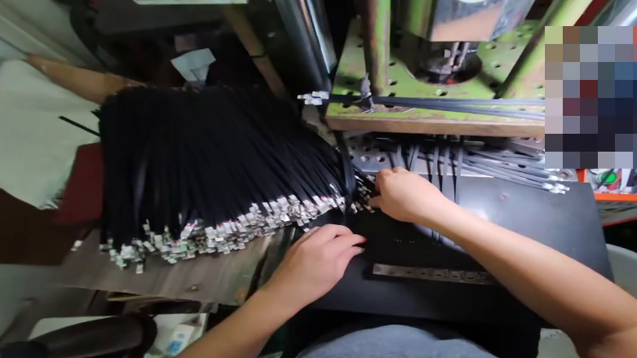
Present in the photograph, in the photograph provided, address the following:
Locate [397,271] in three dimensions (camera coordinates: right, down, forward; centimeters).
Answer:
(9.4, 14.8, 27.9)

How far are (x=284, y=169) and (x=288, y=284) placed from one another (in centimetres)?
18.7

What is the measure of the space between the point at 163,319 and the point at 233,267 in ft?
2.301

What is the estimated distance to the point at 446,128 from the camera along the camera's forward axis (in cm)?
28.3

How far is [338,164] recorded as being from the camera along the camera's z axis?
381 millimetres

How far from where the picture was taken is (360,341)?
0.216 m

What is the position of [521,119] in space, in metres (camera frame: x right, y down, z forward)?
(0.219, -0.087, 0.252)

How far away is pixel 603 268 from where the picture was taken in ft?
0.787

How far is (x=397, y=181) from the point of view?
0.283 meters

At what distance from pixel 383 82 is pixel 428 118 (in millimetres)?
72

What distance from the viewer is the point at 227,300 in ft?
1.058

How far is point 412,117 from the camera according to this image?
0.285 metres

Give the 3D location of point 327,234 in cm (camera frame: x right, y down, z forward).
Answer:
(1.1, 8.6, 29.0)

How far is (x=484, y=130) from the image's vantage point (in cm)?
26.9

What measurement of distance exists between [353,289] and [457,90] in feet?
1.135

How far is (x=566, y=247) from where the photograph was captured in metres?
0.260
